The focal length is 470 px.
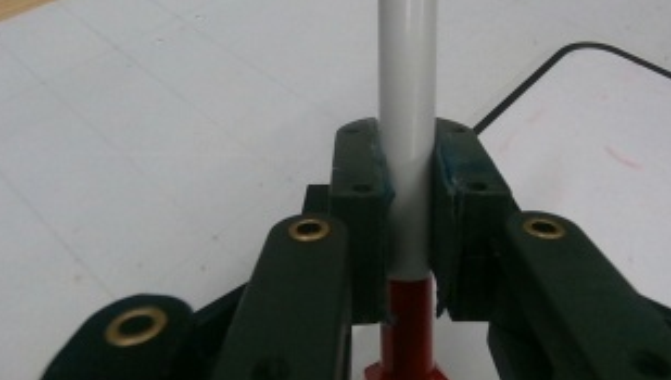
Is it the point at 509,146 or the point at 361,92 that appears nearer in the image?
the point at 509,146

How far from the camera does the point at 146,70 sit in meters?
0.189

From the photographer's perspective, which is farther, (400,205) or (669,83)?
(669,83)

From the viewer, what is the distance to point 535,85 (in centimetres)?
17.4

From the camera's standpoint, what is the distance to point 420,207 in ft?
0.311

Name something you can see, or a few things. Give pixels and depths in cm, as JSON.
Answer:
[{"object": "marker", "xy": [404, 92], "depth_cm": 9.1}]

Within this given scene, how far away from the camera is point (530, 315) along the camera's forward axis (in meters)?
0.063

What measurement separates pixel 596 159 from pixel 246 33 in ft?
0.483

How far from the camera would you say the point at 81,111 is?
0.576 feet

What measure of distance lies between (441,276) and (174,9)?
0.607 ft

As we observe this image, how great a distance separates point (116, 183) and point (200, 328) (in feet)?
0.340

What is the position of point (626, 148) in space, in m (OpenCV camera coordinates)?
(0.101, -0.014, 0.154)

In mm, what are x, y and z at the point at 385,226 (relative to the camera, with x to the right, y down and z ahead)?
(9, 6, 81)

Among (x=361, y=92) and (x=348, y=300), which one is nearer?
(x=348, y=300)

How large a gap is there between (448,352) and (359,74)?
11.4cm

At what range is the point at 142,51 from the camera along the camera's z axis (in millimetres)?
197

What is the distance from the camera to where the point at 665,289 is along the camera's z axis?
122 mm

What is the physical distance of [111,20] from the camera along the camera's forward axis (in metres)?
0.210
